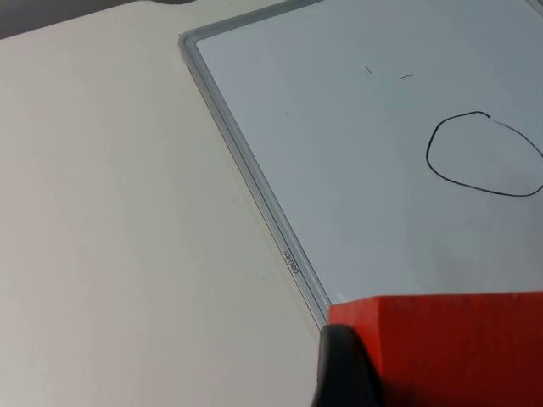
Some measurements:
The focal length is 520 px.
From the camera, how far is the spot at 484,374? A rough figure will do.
It's 10 centimeters away.
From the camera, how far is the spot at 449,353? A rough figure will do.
It's 10 centimeters away.
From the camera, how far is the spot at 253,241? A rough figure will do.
It's 44 centimeters away.
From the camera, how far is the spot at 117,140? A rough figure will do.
It's 50 centimeters away.
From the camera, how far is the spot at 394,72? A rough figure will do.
It's 53 centimeters away.
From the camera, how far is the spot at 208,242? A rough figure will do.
It's 44 centimeters away.
